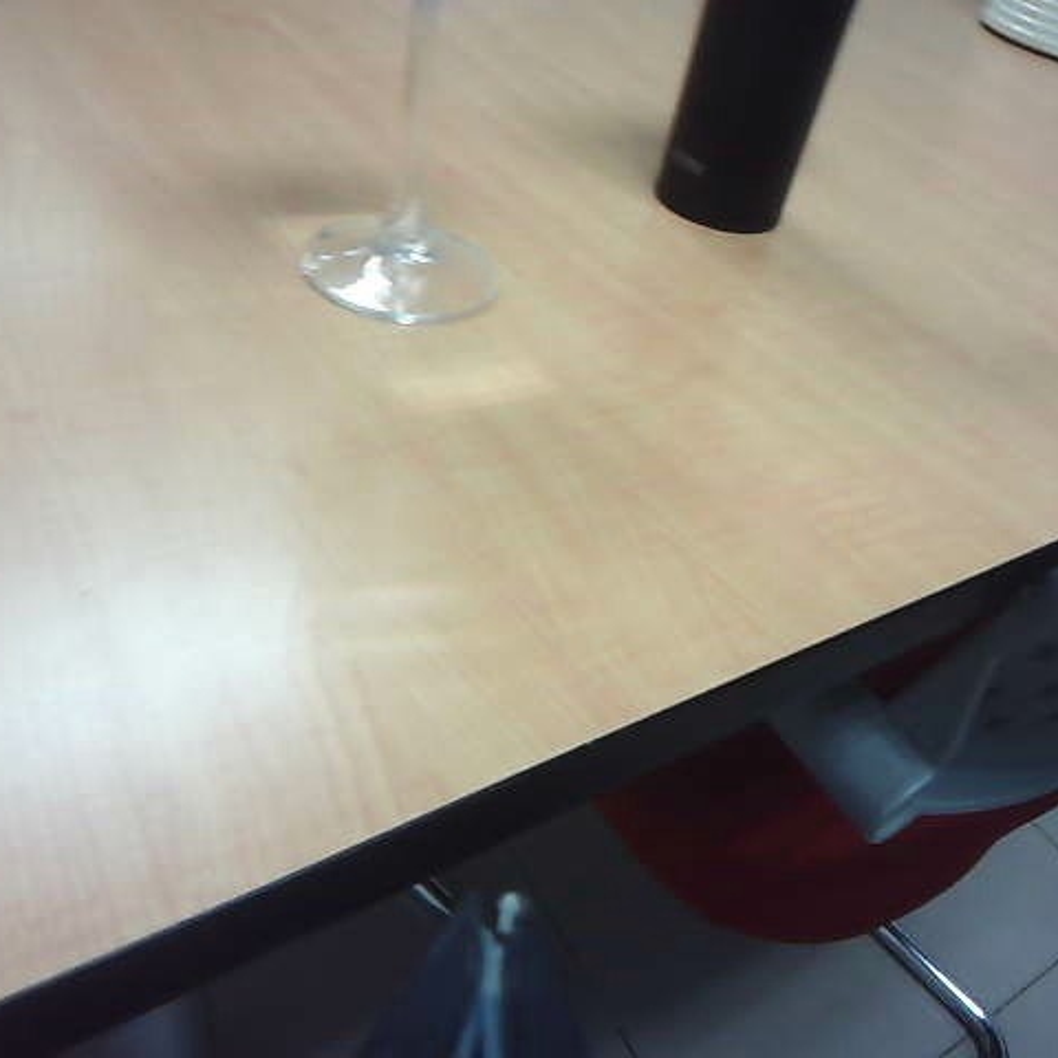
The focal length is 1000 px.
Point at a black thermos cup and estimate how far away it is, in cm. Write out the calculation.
Position in the image: (761, 56)
Opposite edges: (687, 84), (809, 122)
Span in the image = √((809 - 687)² + (122 - 84)²) = 128 px
Real span ≈ 5.9 cm
Depth = focal length · real span / span in the image = 1000 · 5.9 / 128 = 46.1 cm
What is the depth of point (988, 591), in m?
0.331
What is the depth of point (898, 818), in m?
0.432
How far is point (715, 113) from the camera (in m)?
0.458
